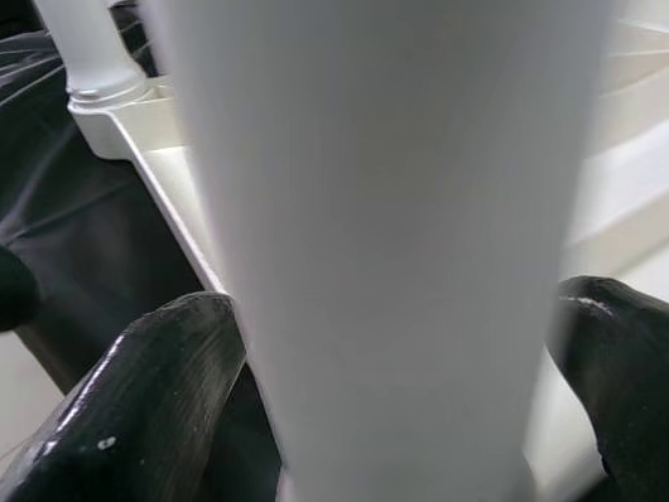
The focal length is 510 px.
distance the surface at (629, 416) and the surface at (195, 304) 6.7 cm
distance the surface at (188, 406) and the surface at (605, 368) 6.2 cm
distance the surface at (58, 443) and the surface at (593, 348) 7.5 cm
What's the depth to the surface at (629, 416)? 7.1 cm
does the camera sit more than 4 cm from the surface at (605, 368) Yes
